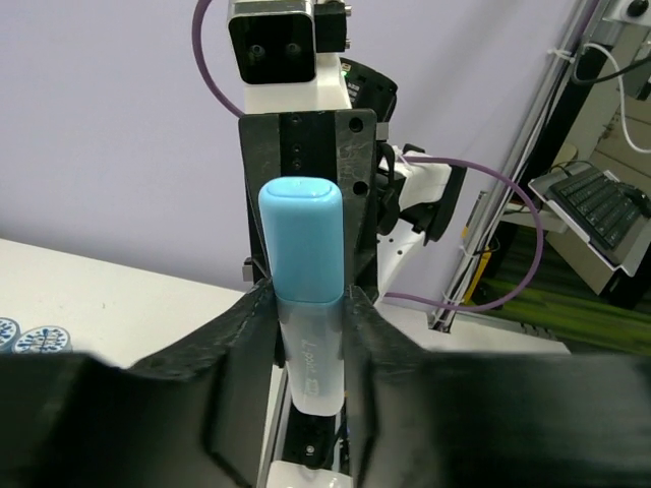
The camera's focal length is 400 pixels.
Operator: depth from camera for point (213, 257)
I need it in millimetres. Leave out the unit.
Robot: 825
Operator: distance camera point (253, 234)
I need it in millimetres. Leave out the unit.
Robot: 216
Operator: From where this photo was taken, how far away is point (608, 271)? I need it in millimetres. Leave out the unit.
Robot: 3016
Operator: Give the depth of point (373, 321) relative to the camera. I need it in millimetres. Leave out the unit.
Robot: 103
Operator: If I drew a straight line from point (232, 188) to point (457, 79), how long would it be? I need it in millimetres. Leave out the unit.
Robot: 430
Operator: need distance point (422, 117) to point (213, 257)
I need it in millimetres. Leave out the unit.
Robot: 487
